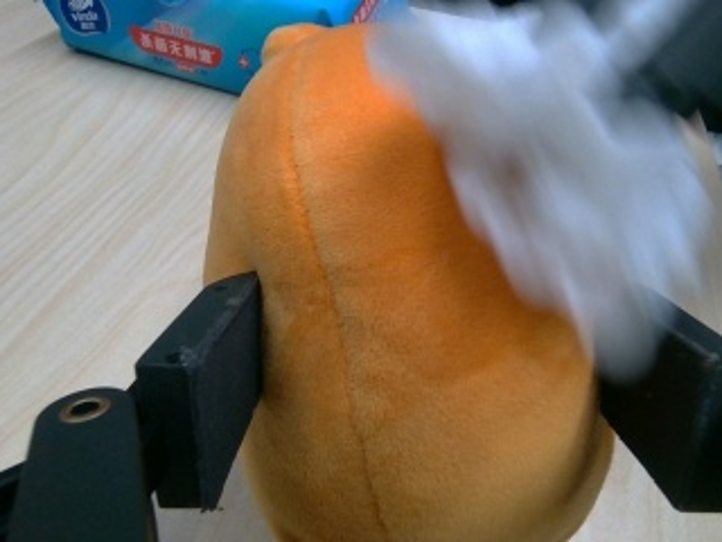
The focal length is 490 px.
Q: How much further from the lens than pixel (353,260) is pixel (150,41) (metres)?
A: Pixel (150,41) sits deeper in the scene than pixel (353,260), by 0.216 metres.
Q: Distance, pixel (298,301) to pixel (242,147) (metres)?
A: Pixel (242,147) lies at a distance from pixel (298,301) of about 0.030 metres.
Q: Could you tell me how far apart pixel (150,41) and pixel (280,455) really are (metres)?
A: Pixel (150,41) and pixel (280,455) sit about 0.289 metres from each other.
